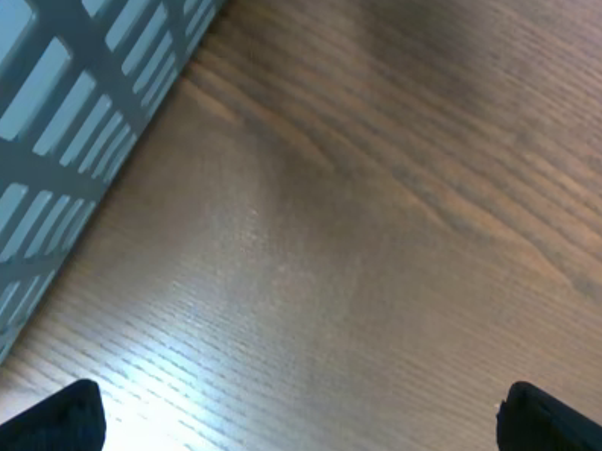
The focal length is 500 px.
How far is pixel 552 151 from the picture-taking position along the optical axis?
0.304 m

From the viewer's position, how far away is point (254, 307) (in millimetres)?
282

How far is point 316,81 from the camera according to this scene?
29.4 cm

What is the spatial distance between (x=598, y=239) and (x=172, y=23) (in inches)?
10.74

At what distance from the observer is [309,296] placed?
0.934 ft

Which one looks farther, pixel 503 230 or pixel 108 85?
pixel 503 230

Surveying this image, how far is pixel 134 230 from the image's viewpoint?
0.913 feet

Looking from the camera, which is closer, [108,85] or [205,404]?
[108,85]

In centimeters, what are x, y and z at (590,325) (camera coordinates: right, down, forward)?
(17.7, 6.1, 29.9)

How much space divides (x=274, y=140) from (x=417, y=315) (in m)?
0.132

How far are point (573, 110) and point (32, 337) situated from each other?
1.140 feet

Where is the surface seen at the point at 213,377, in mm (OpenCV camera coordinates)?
(-49, 86, 277)

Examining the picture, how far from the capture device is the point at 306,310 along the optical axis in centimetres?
28.4

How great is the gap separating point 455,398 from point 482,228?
10.2 cm

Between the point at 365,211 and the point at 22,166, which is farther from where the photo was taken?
the point at 365,211

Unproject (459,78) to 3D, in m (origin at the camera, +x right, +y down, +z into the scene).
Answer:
(0.097, -0.090, 0.302)

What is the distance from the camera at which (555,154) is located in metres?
0.304

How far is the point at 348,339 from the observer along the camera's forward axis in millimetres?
285

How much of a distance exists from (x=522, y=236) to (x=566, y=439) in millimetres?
248

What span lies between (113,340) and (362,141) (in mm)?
183

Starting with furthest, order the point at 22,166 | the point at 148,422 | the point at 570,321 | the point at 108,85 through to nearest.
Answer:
the point at 570,321
the point at 148,422
the point at 108,85
the point at 22,166

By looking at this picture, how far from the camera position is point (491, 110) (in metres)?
0.302

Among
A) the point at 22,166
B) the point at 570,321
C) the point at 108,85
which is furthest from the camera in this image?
the point at 570,321
